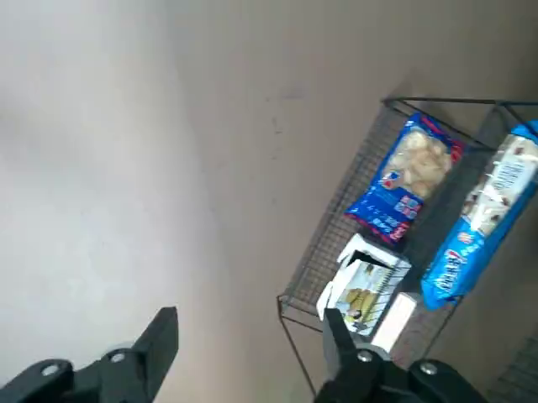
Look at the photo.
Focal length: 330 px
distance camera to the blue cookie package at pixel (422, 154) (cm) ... 51.0
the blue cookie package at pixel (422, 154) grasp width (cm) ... 9.3
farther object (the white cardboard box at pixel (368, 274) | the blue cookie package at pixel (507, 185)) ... white cardboard box
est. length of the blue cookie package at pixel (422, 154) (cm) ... 19.0
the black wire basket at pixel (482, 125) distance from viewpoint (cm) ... 54.2
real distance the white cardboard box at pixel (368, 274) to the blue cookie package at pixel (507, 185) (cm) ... 24.5
